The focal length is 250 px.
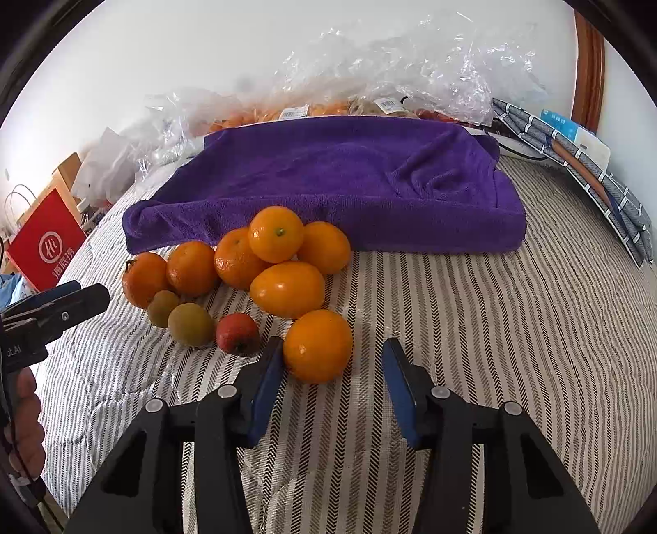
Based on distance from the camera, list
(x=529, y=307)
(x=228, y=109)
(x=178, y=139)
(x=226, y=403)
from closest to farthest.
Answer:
1. (x=226, y=403)
2. (x=529, y=307)
3. (x=178, y=139)
4. (x=228, y=109)

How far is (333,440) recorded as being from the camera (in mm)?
98

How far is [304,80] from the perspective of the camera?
0.351m

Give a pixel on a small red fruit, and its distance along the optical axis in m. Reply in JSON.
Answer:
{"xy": [237, 334], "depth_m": 0.119}

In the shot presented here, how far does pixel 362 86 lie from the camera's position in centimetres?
33.9

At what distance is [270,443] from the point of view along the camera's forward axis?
99 millimetres

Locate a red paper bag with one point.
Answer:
(45,247)

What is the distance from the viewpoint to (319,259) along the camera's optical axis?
0.473 ft

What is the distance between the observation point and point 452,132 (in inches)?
9.80

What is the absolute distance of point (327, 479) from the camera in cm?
8.7

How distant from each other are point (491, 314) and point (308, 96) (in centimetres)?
43.5

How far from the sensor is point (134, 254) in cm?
20.2

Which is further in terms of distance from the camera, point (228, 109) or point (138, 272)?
point (228, 109)

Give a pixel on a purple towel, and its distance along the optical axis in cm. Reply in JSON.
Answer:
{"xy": [349, 177], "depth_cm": 22.9}

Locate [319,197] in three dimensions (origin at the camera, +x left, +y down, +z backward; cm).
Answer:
(0.9, -5.2, -15.5)

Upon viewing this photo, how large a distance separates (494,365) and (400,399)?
2.70 inches

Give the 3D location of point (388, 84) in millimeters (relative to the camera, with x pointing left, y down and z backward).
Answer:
(-85, -302, -301)

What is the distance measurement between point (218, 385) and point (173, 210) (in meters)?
0.149

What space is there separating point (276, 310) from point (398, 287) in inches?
2.87

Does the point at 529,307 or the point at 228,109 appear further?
the point at 228,109
